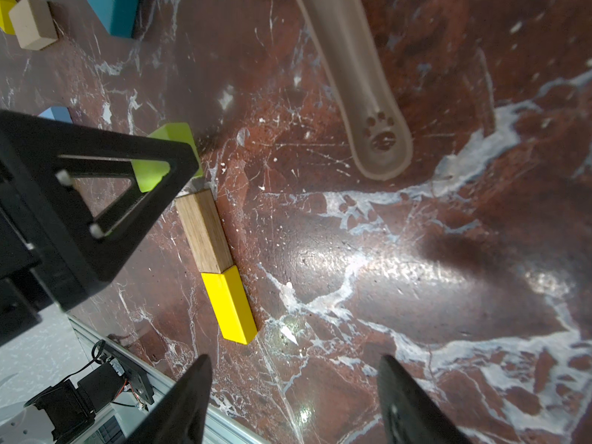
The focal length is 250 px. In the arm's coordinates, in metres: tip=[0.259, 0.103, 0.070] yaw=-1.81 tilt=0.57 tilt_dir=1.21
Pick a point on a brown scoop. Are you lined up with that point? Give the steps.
Brown scoop: pixel (347, 69)
Going straight down, the gripper lands at: (356, 275)
Offset right in the image ≈ -0.006 m
Offset up in the image ≈ 0.096 m
Image right, in the arm's axes = (cos(yaw), sin(yaw)) = (cos(-1.81), sin(-1.81)) = (-0.237, -0.972)
Image up, in the arm's axes = (-sin(yaw), cos(yaw)) = (0.972, -0.237)
Move = offset right · image right + offset up · image up = -0.006 · (-0.237, -0.972) + 0.096 · (0.972, -0.237) = (0.095, -0.017) m
New position = tip + move = (0.259, 0.103) + (0.095, -0.017) = (0.354, 0.086) m
Distance to move = √(0.095² + (-0.017)²) = 0.097 m
Lined up (within 0.02 m)? 0.097 ≥ 0.02, so no
